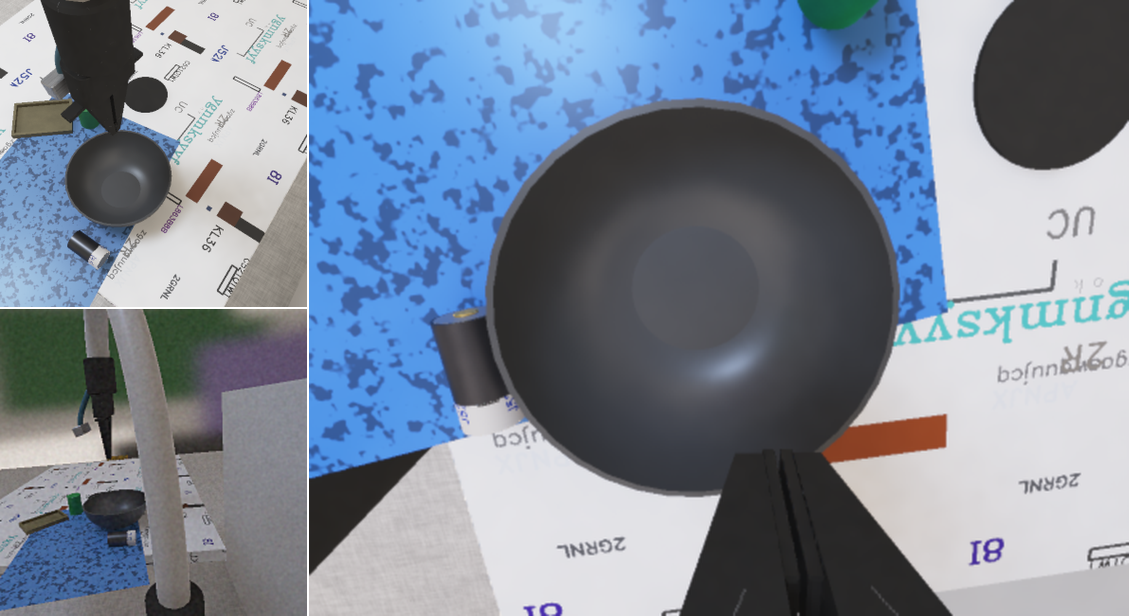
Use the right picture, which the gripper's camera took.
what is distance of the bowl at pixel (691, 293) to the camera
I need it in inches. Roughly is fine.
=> 10
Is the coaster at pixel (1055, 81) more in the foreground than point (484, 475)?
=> yes
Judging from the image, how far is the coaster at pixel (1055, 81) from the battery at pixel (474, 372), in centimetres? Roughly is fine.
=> 33
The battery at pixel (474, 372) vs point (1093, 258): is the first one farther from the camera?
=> no
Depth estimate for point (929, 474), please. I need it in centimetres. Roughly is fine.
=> 30
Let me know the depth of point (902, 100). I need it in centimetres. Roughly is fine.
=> 23
